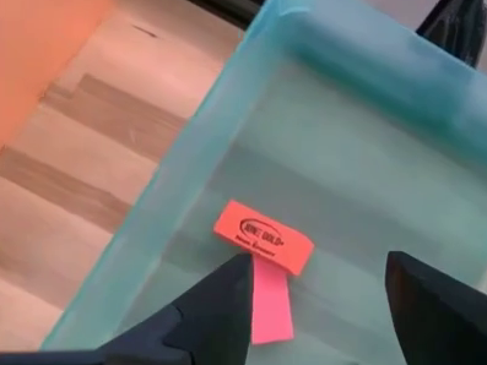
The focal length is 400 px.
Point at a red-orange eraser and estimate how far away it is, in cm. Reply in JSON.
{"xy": [272, 241], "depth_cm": 20.6}
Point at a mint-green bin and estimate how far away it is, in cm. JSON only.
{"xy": [351, 132], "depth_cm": 23.6}
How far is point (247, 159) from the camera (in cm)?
22.5
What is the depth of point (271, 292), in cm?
20.6
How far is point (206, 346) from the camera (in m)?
0.065
